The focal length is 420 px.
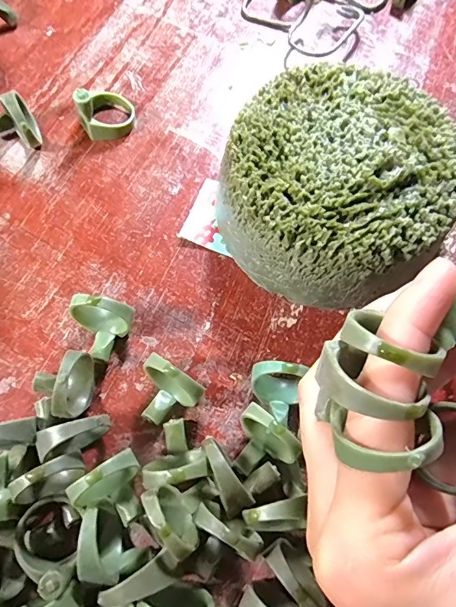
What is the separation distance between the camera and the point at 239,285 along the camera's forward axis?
199 mm

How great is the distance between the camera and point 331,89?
0.185 meters

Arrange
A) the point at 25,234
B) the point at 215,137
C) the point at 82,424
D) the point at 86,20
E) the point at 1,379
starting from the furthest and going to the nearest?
the point at 86,20, the point at 215,137, the point at 25,234, the point at 1,379, the point at 82,424

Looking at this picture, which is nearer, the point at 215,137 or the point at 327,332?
the point at 327,332

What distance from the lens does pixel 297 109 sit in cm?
17.7

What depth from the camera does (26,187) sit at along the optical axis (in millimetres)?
214

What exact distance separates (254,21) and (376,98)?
0.117 meters

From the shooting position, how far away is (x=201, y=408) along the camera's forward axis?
0.592 feet

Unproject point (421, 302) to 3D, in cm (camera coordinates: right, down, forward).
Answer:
(5.0, 0.0, 10.8)

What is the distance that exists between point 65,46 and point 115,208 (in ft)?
0.377

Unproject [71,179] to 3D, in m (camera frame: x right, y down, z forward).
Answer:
(-0.081, -0.064, 0.216)

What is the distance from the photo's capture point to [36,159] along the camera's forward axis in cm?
22.0

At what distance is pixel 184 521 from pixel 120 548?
0.025 meters

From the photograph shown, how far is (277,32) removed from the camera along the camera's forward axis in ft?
0.816

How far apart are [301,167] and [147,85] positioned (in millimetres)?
123

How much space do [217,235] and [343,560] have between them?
14.8 cm

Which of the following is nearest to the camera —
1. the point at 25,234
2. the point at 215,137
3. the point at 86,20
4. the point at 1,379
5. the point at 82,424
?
the point at 82,424

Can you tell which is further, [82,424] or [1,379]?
[1,379]

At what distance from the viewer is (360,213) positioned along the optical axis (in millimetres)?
165

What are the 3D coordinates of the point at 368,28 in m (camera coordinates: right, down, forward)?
(0.085, -0.166, 0.251)

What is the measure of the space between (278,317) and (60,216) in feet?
0.395

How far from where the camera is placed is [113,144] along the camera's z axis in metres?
0.223

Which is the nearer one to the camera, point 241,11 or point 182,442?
point 182,442
